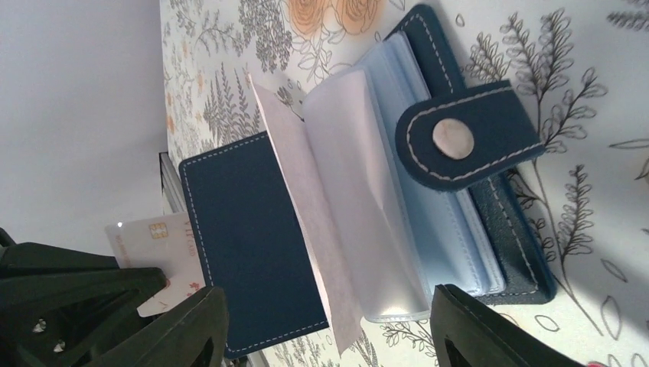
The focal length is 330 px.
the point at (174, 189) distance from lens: 54.8cm
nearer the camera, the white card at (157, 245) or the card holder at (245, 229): the card holder
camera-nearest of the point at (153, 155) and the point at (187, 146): the point at (187, 146)
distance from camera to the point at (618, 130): 7.8cm
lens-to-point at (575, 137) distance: 8.5cm
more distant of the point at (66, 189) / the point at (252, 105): the point at (66, 189)
